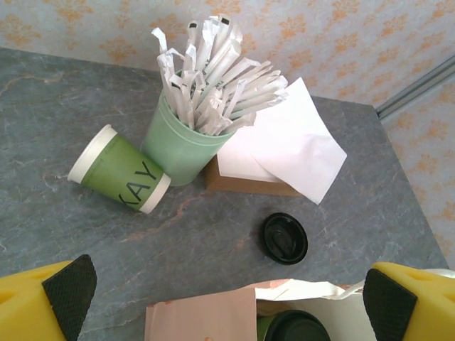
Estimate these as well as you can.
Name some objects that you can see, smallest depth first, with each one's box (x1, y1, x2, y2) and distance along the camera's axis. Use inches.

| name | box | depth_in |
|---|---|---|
| green paper cup | [68, 124, 171, 214] | 13.5 |
| green plastic cup | [141, 93, 233, 186] | 14.2 |
| brown napkin box | [205, 156, 301, 197] | 17.6 |
| black plastic lid | [260, 212, 308, 265] | 19.4 |
| white napkin | [218, 78, 347, 204] | 21.5 |

